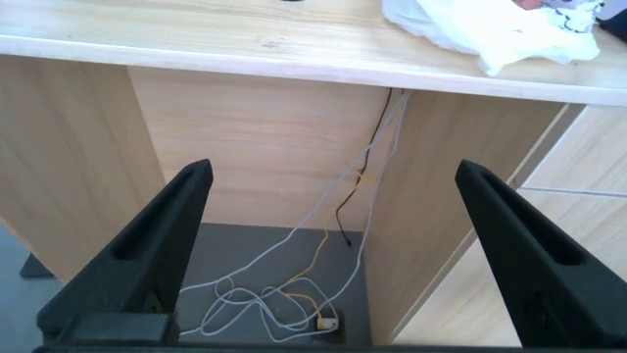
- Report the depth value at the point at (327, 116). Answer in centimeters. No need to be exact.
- about 95 centimeters
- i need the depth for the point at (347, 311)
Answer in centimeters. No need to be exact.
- about 115 centimeters
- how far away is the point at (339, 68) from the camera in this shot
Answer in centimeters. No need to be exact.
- about 31 centimeters
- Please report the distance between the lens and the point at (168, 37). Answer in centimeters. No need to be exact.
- about 32 centimeters
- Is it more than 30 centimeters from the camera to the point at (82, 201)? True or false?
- true
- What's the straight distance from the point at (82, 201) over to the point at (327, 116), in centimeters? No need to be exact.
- about 64 centimeters
